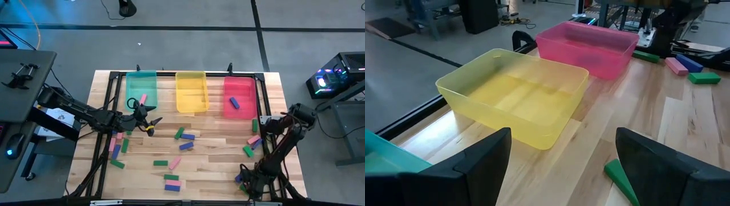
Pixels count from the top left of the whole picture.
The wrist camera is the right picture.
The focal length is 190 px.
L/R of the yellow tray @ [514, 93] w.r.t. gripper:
left
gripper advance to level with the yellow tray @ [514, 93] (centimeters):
31.4
